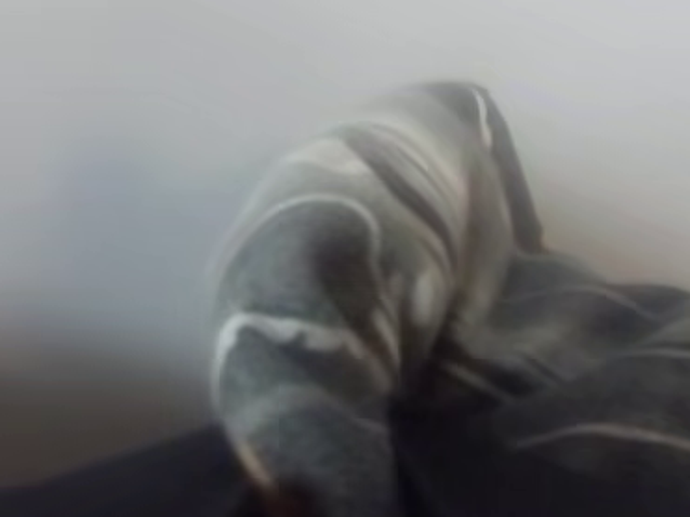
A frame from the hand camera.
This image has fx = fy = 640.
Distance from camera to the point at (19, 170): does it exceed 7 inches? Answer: yep
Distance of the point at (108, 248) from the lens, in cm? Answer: approximately 34.8 centimetres
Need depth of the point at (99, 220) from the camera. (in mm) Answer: approximately 337 millimetres
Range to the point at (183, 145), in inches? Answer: approximately 12.8 inches
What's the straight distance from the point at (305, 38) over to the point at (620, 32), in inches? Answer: approximately 7.5 inches
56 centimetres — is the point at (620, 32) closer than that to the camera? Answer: yep
